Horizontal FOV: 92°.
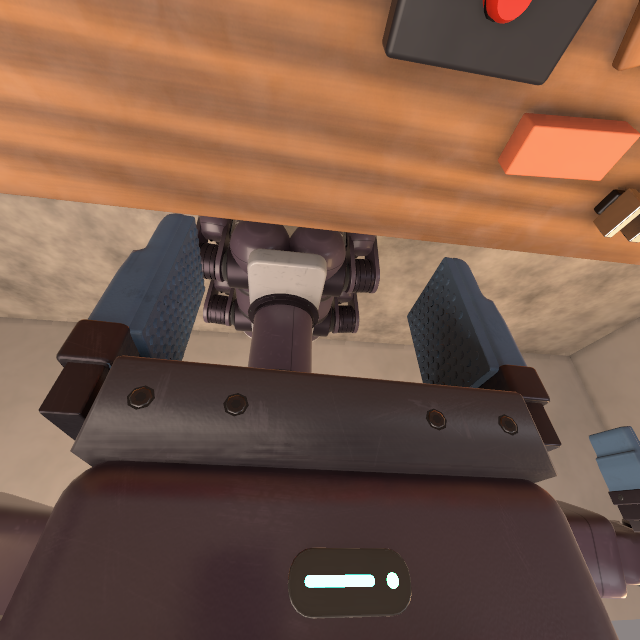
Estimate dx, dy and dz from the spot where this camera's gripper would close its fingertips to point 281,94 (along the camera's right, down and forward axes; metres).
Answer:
(-0.033, -0.176, 0.137)

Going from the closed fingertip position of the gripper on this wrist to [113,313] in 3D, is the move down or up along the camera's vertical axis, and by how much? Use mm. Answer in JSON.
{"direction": "down", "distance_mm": 18}

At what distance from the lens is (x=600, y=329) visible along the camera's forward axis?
6.848 ft

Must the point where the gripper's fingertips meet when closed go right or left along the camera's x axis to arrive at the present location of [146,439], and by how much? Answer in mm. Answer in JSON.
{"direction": "left", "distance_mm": 30}

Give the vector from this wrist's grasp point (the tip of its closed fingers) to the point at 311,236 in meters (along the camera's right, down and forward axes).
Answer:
(-0.020, -0.183, 0.615)

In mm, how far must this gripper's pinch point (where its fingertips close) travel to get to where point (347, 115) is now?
227

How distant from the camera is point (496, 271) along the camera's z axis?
1598 mm

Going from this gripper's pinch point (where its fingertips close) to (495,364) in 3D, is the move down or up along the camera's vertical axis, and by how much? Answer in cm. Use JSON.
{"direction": "down", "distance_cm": 3.3}

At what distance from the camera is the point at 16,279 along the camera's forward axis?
5.358ft

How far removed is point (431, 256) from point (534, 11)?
4.486 ft

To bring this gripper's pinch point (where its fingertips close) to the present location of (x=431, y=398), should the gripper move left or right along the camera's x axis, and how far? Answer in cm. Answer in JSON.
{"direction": "right", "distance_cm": 2.7}

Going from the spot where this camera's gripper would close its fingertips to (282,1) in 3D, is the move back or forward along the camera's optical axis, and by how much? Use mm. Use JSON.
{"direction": "forward", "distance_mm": 89}

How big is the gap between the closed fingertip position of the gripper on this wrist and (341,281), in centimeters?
68.5

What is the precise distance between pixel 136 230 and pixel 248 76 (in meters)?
1.354

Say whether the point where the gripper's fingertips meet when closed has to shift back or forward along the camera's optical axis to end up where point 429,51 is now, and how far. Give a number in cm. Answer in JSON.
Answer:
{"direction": "forward", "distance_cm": 9.1}

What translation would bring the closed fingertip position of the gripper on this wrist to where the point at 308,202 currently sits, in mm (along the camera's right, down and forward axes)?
(-13, -117, 227)

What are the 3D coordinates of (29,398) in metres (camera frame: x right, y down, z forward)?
(-1.605, 0.434, 1.699)

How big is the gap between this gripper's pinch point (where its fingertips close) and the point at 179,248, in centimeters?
5.5

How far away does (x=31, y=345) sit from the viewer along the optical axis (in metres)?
1.859

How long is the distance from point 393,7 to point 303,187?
0.531 feet
